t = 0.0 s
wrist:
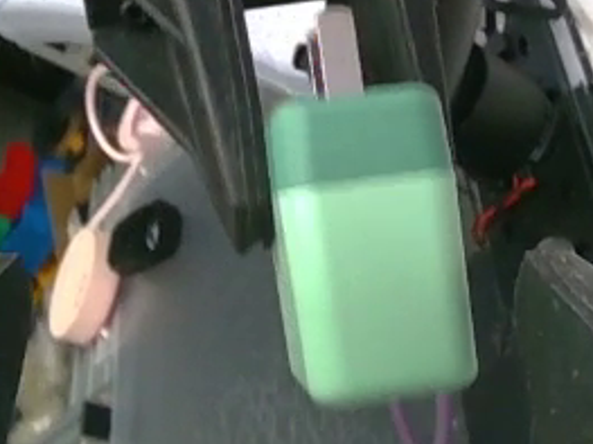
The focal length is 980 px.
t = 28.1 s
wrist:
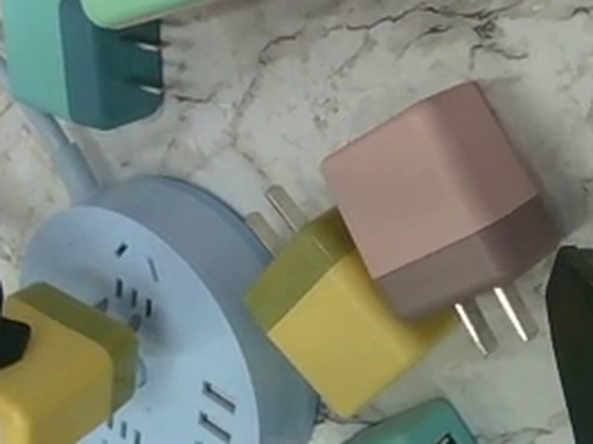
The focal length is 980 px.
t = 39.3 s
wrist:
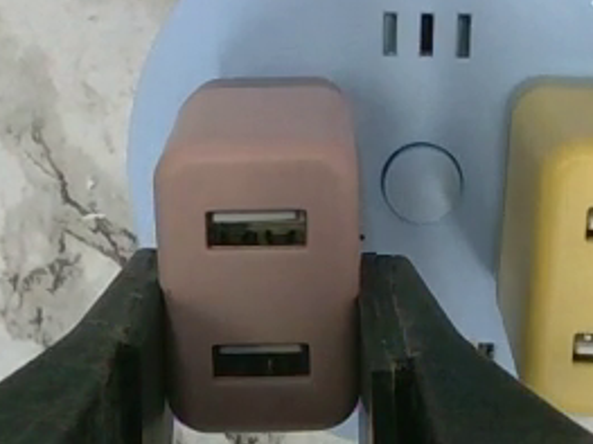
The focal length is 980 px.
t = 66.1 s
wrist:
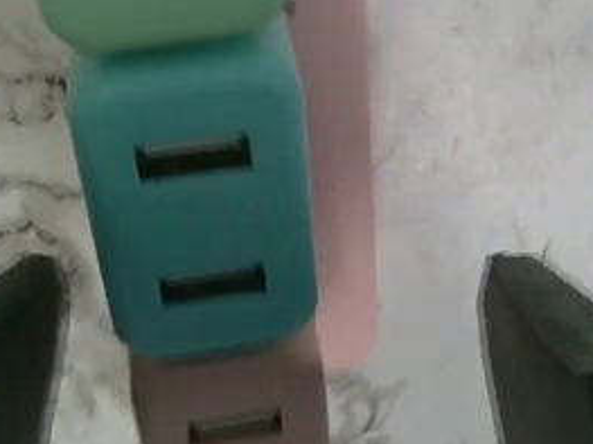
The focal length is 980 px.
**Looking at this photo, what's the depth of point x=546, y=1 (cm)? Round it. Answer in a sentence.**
I'd estimate 18 cm.

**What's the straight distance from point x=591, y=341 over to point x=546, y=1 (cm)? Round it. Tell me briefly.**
~10 cm

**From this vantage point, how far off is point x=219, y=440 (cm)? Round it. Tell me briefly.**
Roughly 13 cm.

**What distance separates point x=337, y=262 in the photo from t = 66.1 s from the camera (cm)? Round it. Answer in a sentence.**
Its depth is about 18 cm.

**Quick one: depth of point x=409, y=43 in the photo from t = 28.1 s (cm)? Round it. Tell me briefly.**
Somewhere near 24 cm.

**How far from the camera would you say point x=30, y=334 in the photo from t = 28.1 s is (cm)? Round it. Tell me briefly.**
Roughly 26 cm.

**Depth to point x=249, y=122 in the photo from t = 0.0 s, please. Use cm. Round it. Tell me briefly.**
Depth: 16 cm.

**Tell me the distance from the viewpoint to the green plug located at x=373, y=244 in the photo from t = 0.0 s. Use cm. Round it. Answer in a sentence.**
The depth is 14 cm.

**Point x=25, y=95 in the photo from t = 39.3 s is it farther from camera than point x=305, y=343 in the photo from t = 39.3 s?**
yes

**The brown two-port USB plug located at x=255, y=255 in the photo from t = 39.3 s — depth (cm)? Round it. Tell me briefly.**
Around 12 cm.

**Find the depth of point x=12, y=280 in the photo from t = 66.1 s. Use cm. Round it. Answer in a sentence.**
That's 13 cm.

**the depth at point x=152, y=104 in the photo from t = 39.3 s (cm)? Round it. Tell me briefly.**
Approximately 17 cm.

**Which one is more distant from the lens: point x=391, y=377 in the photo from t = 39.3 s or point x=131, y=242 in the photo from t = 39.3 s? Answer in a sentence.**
That would be point x=131, y=242 in the photo from t = 39.3 s.

